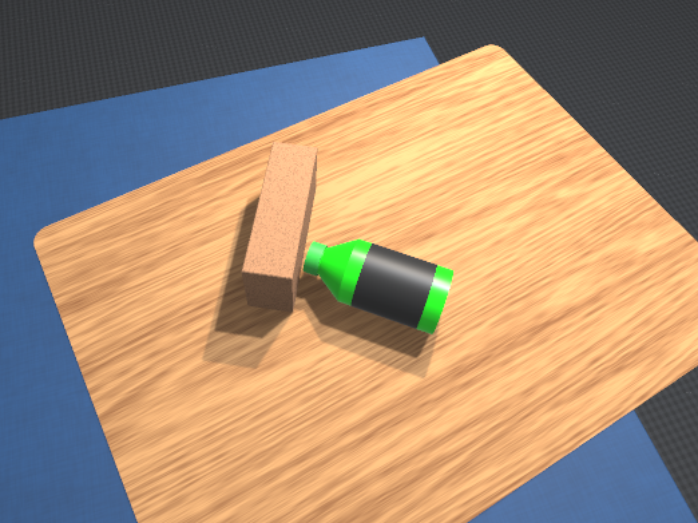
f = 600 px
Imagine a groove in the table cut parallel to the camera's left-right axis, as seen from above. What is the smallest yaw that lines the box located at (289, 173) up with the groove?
83°
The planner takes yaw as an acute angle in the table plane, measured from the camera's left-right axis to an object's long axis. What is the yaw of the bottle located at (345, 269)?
19°
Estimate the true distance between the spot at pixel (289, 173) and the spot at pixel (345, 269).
106 millimeters
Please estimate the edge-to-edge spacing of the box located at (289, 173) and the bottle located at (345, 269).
4 millimeters
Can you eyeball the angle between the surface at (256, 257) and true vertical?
90°
